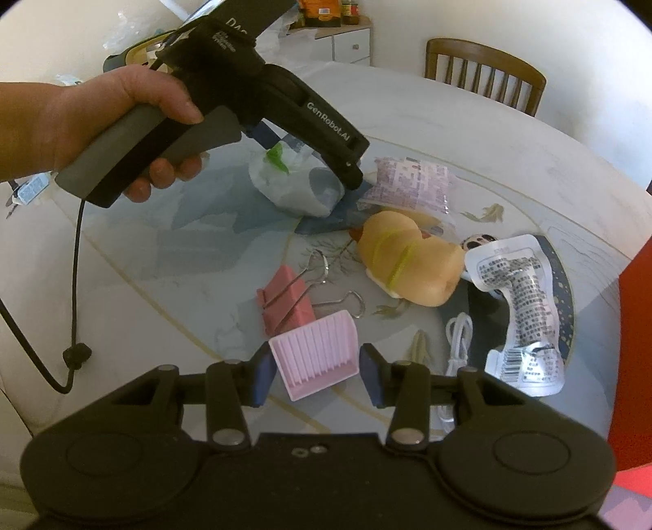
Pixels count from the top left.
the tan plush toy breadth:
0.04m
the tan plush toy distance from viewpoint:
0.17m
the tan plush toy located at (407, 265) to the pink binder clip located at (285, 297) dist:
0.07m
